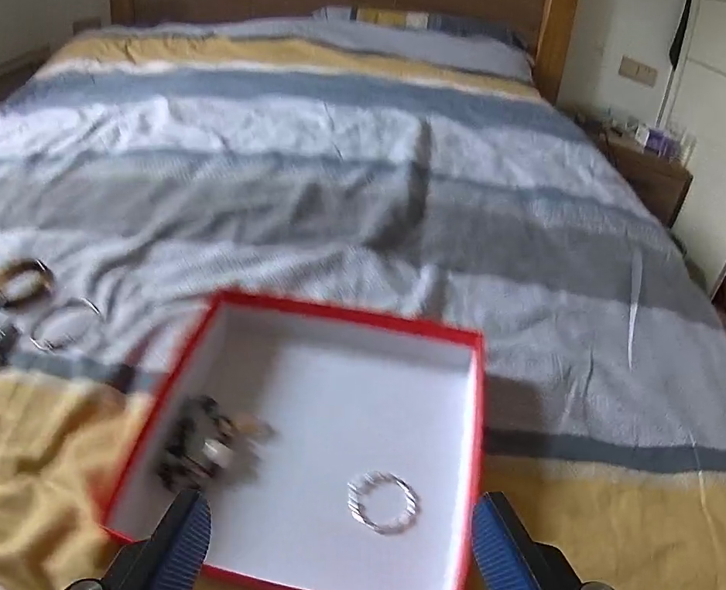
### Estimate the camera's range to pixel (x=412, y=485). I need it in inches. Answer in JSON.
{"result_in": 11.3}

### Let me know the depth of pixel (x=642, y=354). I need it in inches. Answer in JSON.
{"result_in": 15.5}

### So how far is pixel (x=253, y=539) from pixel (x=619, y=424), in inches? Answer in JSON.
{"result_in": 11.2}

